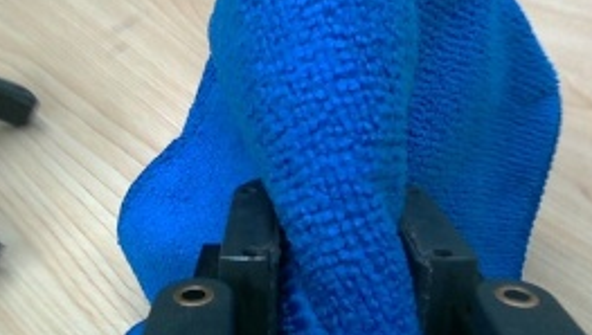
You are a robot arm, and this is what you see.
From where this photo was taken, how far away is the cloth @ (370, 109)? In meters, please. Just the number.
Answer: 0.082
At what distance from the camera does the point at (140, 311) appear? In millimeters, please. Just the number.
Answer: 197
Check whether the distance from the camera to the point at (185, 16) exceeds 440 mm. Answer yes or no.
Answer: no
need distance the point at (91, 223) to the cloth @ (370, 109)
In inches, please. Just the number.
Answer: 7.3
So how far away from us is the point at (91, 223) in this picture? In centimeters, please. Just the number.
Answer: 22.8
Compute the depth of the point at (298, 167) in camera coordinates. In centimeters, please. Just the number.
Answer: 8.1
